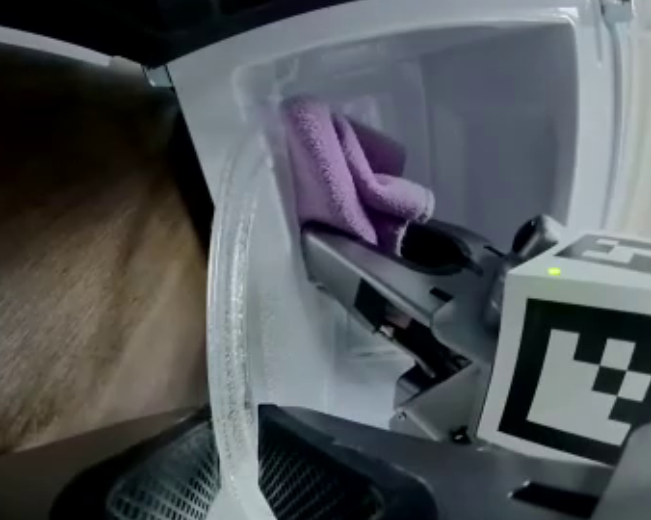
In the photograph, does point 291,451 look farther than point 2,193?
Yes

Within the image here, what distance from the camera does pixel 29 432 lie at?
0.150 ft

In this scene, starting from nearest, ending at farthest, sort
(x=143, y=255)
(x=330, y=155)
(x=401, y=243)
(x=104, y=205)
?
(x=104, y=205) < (x=143, y=255) < (x=330, y=155) < (x=401, y=243)

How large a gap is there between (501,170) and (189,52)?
303 millimetres

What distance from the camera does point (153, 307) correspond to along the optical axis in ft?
0.381

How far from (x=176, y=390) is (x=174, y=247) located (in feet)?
0.249

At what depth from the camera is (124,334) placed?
0.094 metres

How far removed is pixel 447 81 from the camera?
0.309 meters

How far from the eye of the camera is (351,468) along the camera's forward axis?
6.5 centimetres

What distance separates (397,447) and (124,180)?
0.463 feet

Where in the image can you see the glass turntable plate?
[224,286]

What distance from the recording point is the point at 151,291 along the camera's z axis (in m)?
0.116

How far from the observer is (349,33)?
11.6 cm

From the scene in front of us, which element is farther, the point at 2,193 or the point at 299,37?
the point at 299,37

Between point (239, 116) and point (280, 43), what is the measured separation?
0.040 m

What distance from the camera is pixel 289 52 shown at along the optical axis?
0.121 metres

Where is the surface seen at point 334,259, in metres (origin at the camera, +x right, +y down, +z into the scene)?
(0.005, 0.000, 0.157)

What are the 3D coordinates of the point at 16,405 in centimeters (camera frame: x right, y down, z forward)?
(-7.8, 4.0, 4.4)
